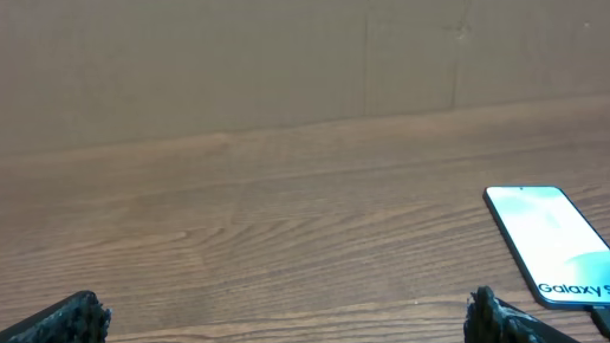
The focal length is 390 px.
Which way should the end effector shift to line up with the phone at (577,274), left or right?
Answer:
Easy: right.
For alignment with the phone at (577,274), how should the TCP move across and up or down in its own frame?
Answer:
Go 0.230 m right and 0.132 m down.
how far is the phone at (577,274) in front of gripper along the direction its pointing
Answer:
0.169 m in the pointing direction.
